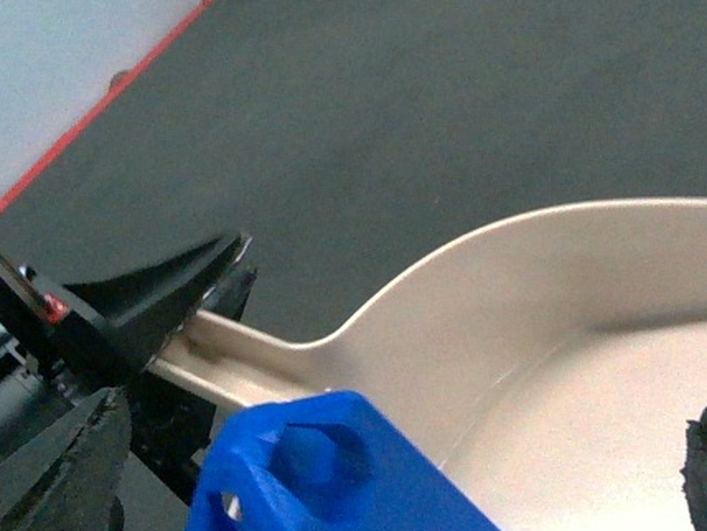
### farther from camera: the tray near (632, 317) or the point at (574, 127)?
point at (574, 127)

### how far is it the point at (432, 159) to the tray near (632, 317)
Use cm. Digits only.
39.1

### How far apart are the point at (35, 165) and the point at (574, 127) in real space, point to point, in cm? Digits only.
79.7

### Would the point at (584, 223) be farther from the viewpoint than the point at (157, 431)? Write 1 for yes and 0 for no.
0

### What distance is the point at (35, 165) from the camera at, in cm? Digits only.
98.7

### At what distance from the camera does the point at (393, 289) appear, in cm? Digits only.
22.9

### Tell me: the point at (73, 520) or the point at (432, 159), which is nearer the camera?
point at (73, 520)

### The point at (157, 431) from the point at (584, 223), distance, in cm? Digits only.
17.7

